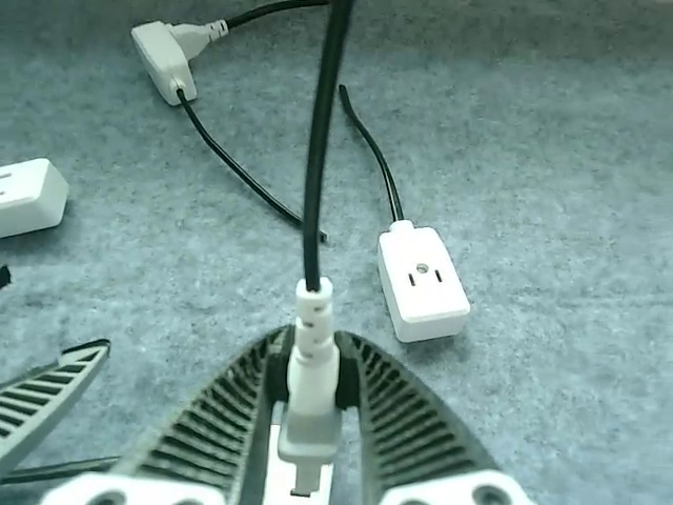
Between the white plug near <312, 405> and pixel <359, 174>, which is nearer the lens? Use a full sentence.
The nearer to the camera, of pixel <359, 174> and the white plug near <312, 405>, is the white plug near <312, 405>.
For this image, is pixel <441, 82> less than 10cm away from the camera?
nope
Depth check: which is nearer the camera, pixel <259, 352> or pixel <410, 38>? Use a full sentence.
Between pixel <259, 352> and pixel <410, 38>, the lens is nearest to pixel <259, 352>.
